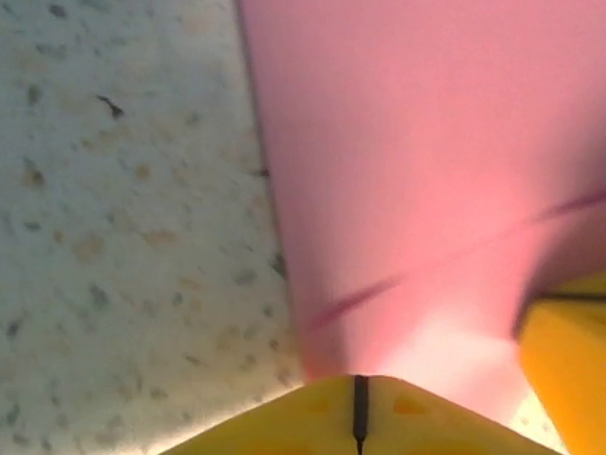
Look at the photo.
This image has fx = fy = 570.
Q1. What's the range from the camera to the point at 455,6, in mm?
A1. 80 millimetres

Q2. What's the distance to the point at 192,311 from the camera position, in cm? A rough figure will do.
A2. 9 centimetres

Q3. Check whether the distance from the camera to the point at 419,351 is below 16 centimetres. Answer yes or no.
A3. Yes

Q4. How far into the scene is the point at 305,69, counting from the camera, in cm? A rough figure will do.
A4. 8 centimetres

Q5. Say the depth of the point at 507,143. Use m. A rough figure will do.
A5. 0.09 metres

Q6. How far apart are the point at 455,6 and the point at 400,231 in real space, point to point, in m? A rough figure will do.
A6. 0.04 metres

